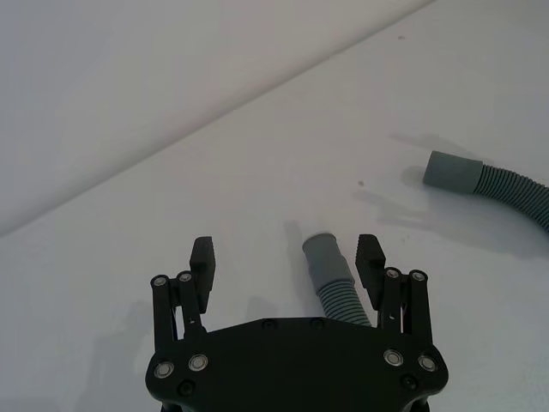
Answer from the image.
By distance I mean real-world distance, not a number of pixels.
Please estimate how far the spot at (345, 376) lies from the spot at (355, 330). Tell me briefly. Answer: Looks like 1.6 centimetres.
Can you tell how far the spot at (282, 393) is from the camera? Answer in a sentence. Answer: The camera is 8.6 centimetres from the spot at (282, 393).
What is the distance between the camera and the spot at (345, 376)? Tell me briefly. Answer: Approximately 8.9 centimetres.
The spot at (260, 344): more than 20 centimetres from the lens or not? Write 1 for yes and 0 for no. Answer: 0
What depth would a depth sensor at the camera report for the spot at (297, 394)? Tell me briefly. Answer: 8.6 centimetres from the camera.
What's the depth to the spot at (355, 330)? Answer in a sentence. Answer: The depth is 10.2 centimetres.
Quick sanity check: the spot at (223, 366) more than 20 centimetres out from the camera? Write 1 for yes and 0 for no. Answer: 0
Please report the distance between the lens and the spot at (326, 342). Tell me briefly. Answer: About 9.9 centimetres from the camera.
